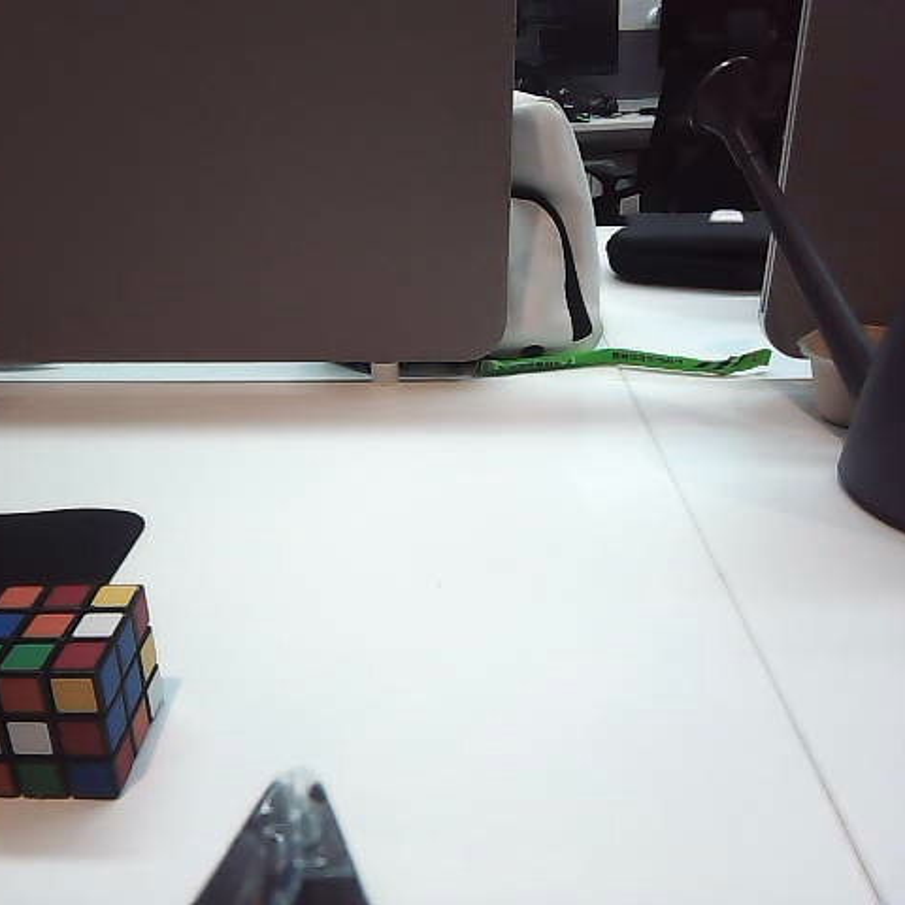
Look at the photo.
From the camera, how far is the cube at [53, 687], in millimetres? Roughly is fine. around 302 millimeters
Estimate the left/right move needed to align the gripper with the cube at [53, 687]. [millimetres] Roughly is fine. left: 108 millimeters
